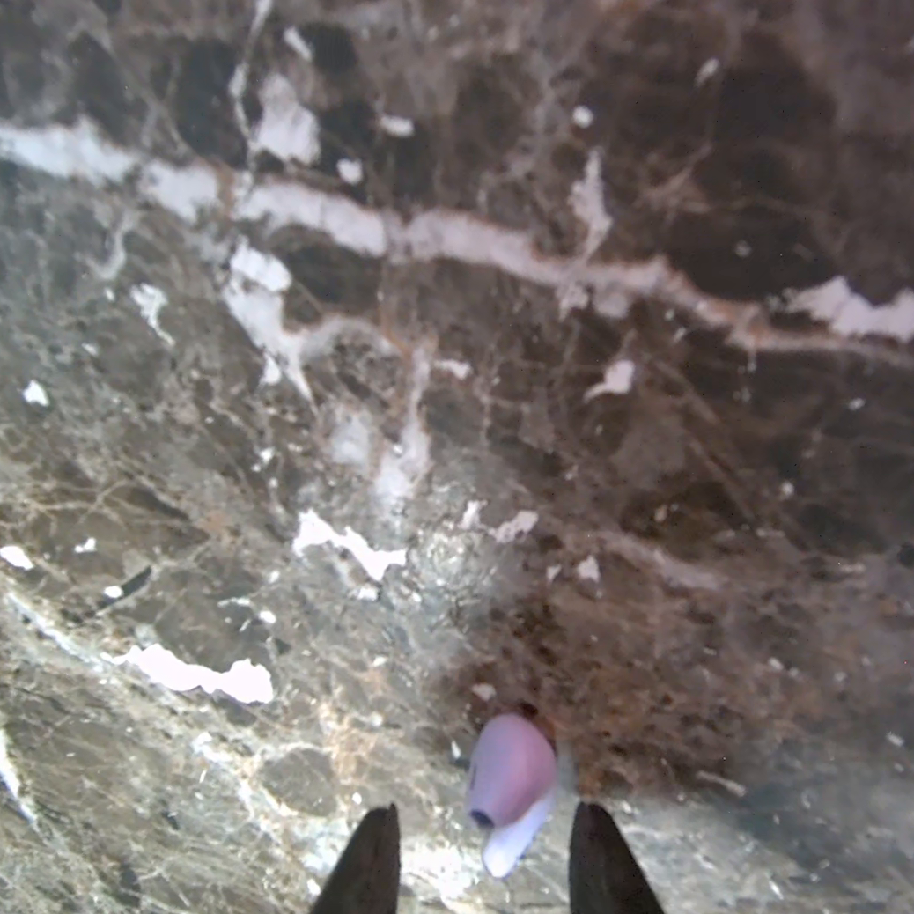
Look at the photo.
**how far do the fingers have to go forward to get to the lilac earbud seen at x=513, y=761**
0.6 cm

